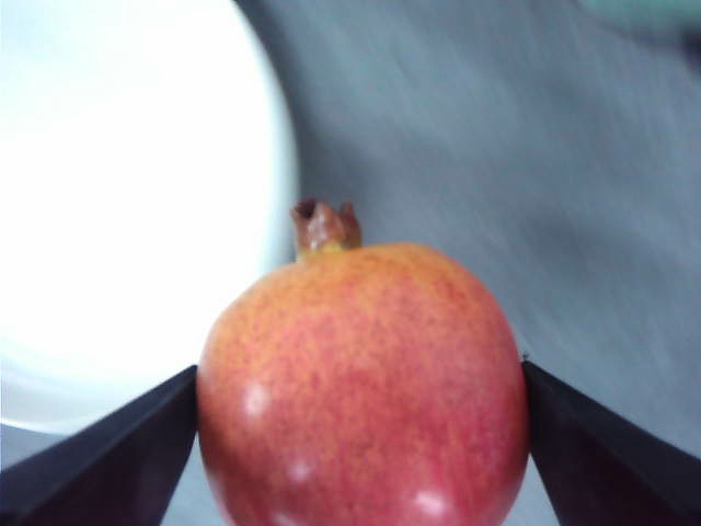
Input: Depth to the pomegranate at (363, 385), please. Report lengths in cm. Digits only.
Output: 9.2
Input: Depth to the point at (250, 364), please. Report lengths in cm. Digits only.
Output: 9.9
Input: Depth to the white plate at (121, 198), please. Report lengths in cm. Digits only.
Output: 21.1
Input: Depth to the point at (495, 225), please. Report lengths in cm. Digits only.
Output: 20.2
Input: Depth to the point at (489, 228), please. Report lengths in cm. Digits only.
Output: 20.2
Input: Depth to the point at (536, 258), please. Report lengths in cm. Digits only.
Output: 20.1
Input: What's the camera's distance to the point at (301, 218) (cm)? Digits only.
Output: 11.8
